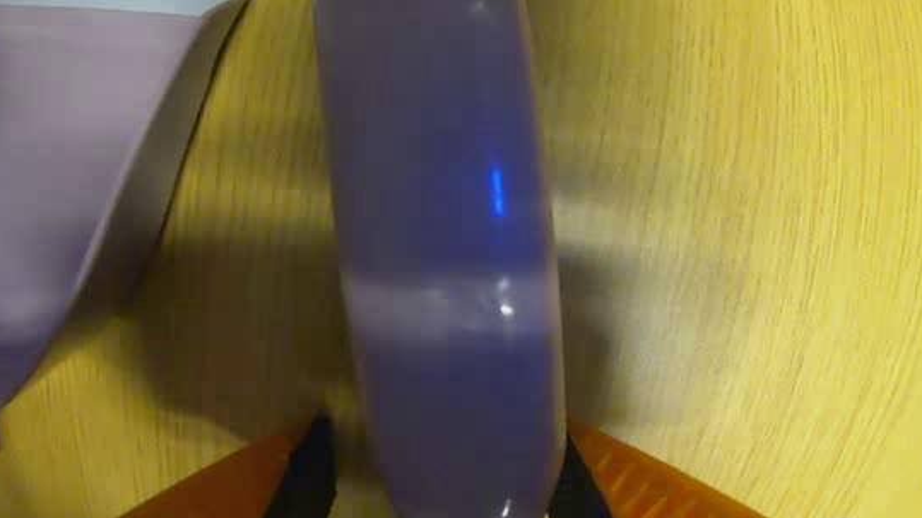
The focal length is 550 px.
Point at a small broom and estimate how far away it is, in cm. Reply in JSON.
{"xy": [438, 204], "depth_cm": 9.4}
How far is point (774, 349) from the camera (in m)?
0.131
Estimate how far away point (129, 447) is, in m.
0.141
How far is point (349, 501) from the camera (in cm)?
13.7
